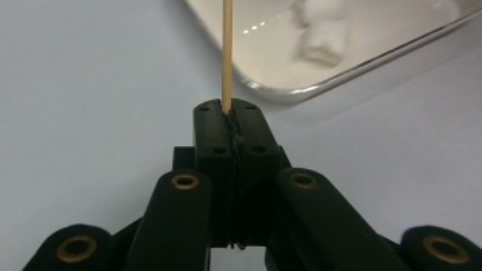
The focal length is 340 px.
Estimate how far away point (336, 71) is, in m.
0.18
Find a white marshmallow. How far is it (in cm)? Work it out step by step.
Pixel: (327, 34)
Opposite edges: (327, 20), (327, 63)
Size in pixels = 63 − 20 = 43 px
Real size ≈ 2.4 cm
Distance = focal length × real size ÷ size in pixels = 340 × 2.4 ÷ 43 = 19.0 cm
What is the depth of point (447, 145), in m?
0.15
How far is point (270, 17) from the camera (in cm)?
21.3
